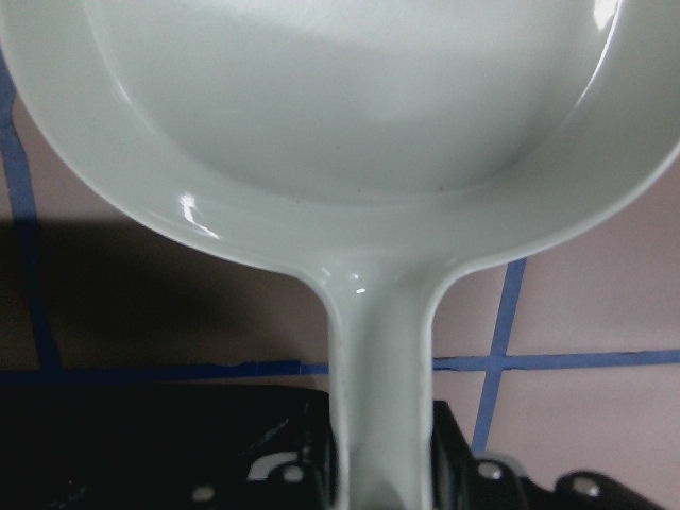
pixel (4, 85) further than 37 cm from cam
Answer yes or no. No
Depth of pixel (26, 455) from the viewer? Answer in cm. 22.3 cm, roughly.
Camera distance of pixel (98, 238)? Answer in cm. I'd estimate 22.9 cm.
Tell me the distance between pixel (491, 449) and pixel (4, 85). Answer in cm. Around 31.6 cm, point to point.
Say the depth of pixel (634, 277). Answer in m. Estimated at 0.277 m.
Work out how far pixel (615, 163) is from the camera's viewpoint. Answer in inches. 6.8 in, roughly.
